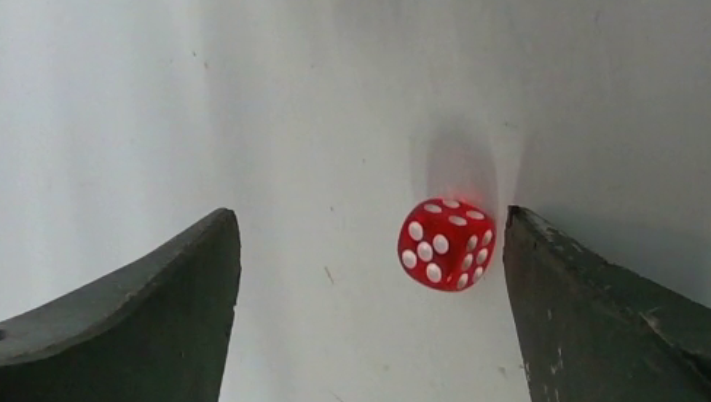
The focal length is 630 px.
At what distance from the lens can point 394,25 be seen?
16.7cm

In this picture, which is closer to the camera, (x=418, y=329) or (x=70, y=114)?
(x=418, y=329)

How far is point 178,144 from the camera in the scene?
252mm

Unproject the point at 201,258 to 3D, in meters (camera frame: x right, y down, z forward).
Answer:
(-0.028, 0.010, 0.115)

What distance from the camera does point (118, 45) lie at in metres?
0.275

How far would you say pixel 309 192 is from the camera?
0.202 m

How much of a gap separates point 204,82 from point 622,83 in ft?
0.507

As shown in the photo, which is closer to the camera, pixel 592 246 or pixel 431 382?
pixel 592 246

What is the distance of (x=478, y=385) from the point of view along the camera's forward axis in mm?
168

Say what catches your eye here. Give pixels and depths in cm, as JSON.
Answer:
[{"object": "red die", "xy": [448, 242], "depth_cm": 14.8}]

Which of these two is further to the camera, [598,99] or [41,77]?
[41,77]

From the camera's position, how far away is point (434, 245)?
149mm

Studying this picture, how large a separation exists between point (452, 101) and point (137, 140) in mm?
166

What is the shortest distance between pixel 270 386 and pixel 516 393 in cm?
10.3

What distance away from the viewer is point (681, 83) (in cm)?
12.1

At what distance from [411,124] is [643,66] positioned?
0.063m

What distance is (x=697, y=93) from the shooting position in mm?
119

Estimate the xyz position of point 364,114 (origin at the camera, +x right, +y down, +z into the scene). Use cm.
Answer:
(0.3, -2.5, 18.0)
